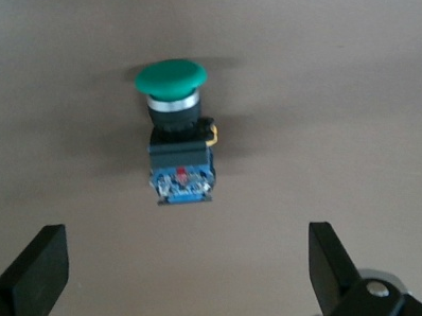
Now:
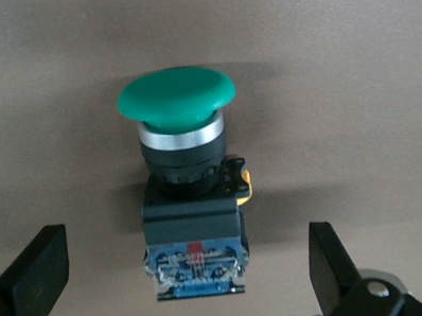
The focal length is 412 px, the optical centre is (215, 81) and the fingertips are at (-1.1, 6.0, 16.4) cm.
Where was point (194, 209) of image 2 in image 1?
[181, 147]
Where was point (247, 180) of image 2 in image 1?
[214, 131]
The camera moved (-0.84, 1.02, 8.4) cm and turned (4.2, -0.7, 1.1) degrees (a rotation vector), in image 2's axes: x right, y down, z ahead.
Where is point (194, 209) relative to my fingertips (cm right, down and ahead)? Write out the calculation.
Same point in image 1: (181, 147)
Lens distortion: small
With the camera's turn undone = (181, 147) rotated by (-4.2, 0.7, -1.1) degrees = (187, 179)
Parallax in y = 179 - 209 = -30 px
Pixels from centre = 179 - 81 = 98 px
Depth = (focal length * move down - pixels from centre * move ahead) / parallax = (412 * 1.02 - 98 * 8.4) / (-30) = (420.24 - 823.2) / (-30) = -402.96 / (-30) = 13.4 cm
Right of the camera = (x - centre x) * depth / focal length = (194 - 215) * 13.4 / 412 = -0.7 cm
Down from the camera = (y - centre y) * depth / focal length = (209 - 81) * 13.4 / 412 = 4.2 cm
From the fingertips = (right, down, depth) - fingertips = (-0.7, 4.2, 13.4) - (-1.1, 6.0, 16.4) = (0.4, -1.8, -3.0) cm
Between the fingers? no
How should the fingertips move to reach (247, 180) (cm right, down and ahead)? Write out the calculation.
Same point in image 1: (214, 131)
Lens distortion: small
With the camera's turn undone = (214, 131) rotated by (-4.2, 0.7, -1.1) degrees = (220, 162)
Parallax in x = 220 - 247 = -27 px
Pixels from centre = 220 - 215 = 5 px
Depth = (focal length * move right - pixels from centre * move ahead) / parallax = (412 * (-0.84) - 5 * 8.4) / (-27) = (-346.08 - 42) / (-27) = -388.08 / (-27) = 14.4 cm
Right of the camera = (x - centre x) * depth / focal length = (247 - 215) * 14.4 / 412 = 1.1 cm
Down from the camera = (y - centre y) * depth / focal length = (180 - 81) * 14.4 / 412 = 3.5 cm
From the fingertips = (right, down, depth) - fingertips = (1.1, 3.5, 14.4) - (-1.1, 6.0, 16.4) = (2.2, -2.5, -2.0) cm
Between the fingers? no
